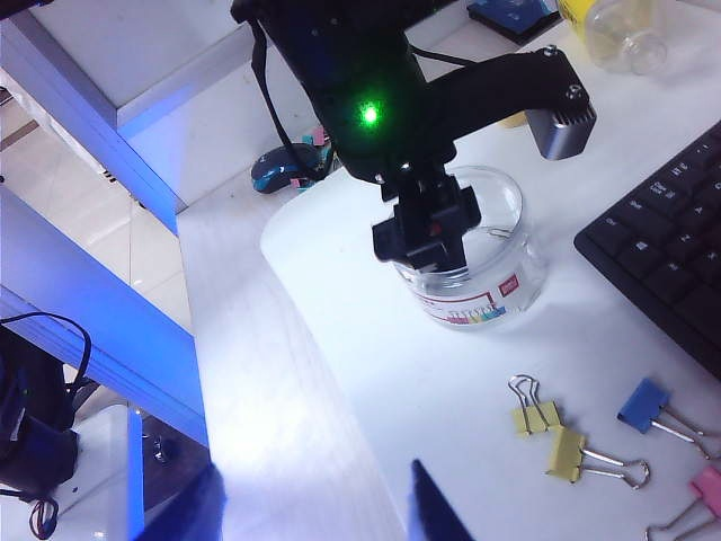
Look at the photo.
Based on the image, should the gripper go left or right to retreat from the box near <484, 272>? left
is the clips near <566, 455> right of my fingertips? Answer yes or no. yes
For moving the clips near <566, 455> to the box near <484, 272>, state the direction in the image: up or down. up
